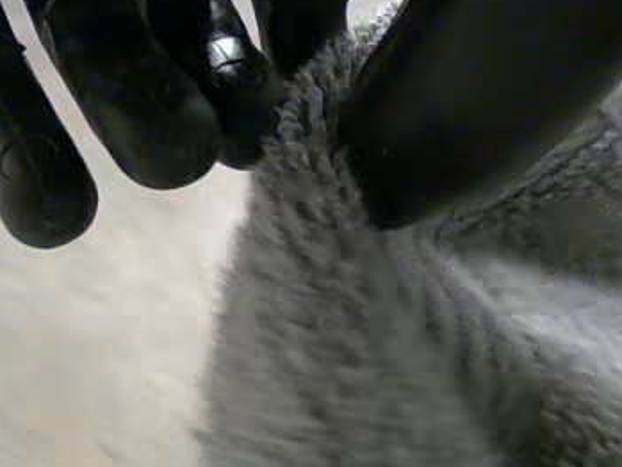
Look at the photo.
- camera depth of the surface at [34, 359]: 58.6 centimeters
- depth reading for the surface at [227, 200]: 64.3 centimeters
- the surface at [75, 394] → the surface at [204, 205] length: 20.1 centimeters
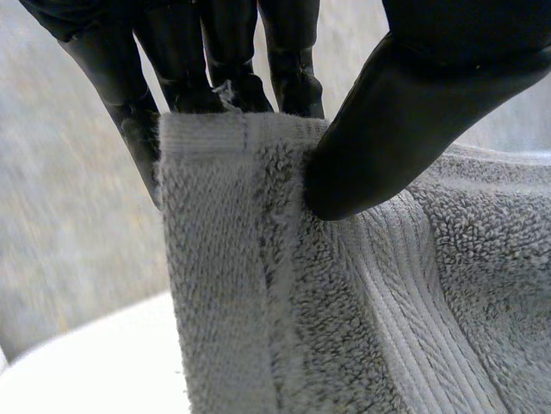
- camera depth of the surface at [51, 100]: 54.8 centimeters
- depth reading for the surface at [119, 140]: 59.2 centimeters
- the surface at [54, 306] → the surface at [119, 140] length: 30.7 centimeters
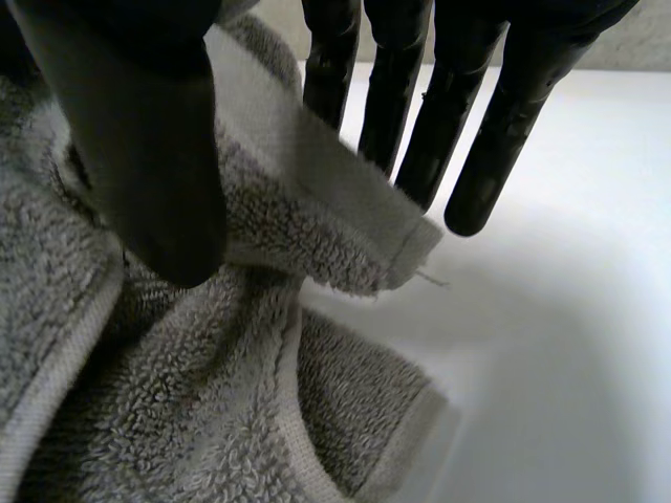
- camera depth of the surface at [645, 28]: 49.1 centimeters
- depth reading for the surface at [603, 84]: 46.2 centimeters
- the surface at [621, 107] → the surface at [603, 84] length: 10.6 centimeters
